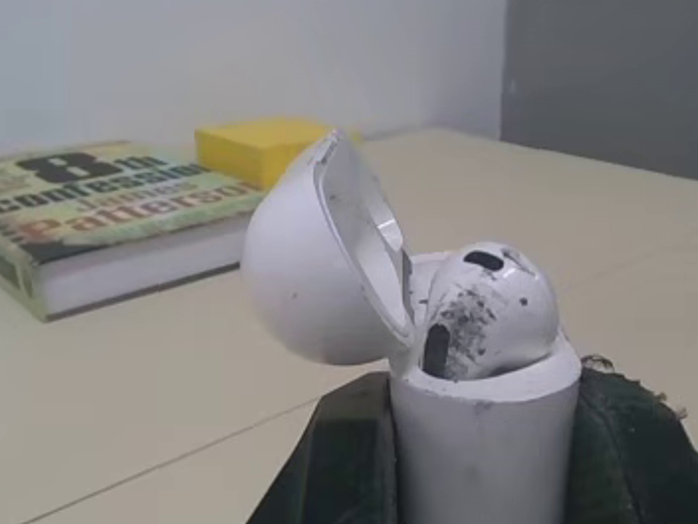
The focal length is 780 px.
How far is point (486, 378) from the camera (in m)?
0.076
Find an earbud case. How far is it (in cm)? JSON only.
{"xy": [336, 282], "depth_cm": 7.2}
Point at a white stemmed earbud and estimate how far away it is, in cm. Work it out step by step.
Pixel: (488, 306)
Edges: (489, 243), (489, 376)
Apparent size = 376 - 243 = 133 px
Real size ~ 1.4 cm
Depth = focal length * real size / apparent size = 780 * 1.4 / 133 = 8.2 cm
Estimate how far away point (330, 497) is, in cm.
6.7
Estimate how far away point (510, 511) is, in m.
0.079
